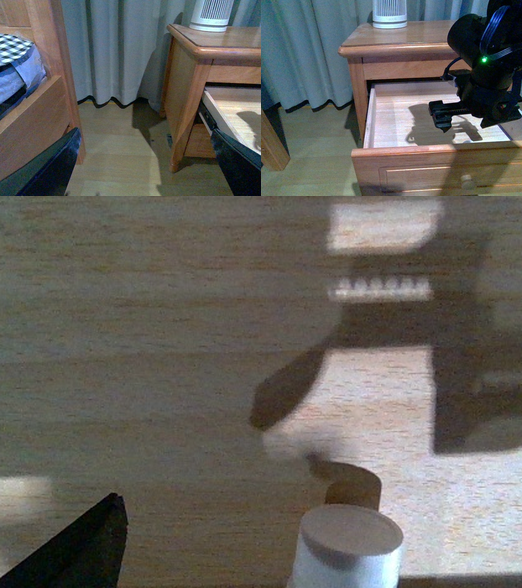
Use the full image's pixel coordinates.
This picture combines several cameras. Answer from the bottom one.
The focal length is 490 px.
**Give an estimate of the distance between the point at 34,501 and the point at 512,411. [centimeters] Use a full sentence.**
distance from the point at 34,501 to the point at 512,411 is roughly 13.2 cm

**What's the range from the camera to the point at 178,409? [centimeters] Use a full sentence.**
In this image, the depth of the point at 178,409 is roughly 12.9 cm.

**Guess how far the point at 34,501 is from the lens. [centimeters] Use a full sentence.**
The point at 34,501 has a depth from the camera of 13.7 cm.

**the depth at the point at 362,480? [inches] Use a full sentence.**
The estimated depth of the point at 362,480 from the camera is 5.3 in.

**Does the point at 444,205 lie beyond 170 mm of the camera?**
nope

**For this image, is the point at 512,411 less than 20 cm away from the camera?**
yep

